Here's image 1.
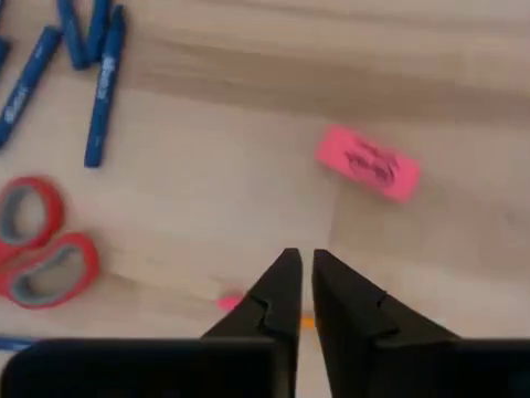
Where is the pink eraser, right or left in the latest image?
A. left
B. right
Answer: B
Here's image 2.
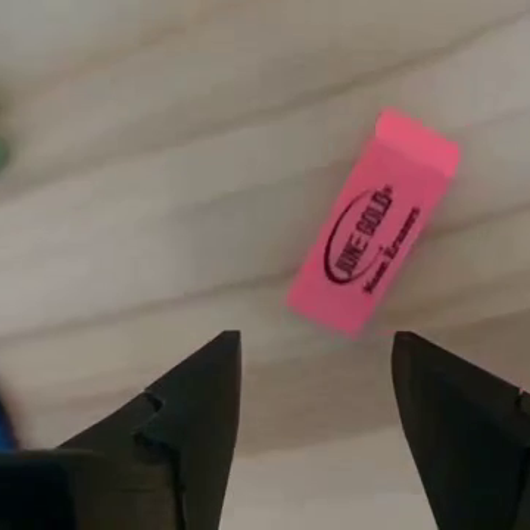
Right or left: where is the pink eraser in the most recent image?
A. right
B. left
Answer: A
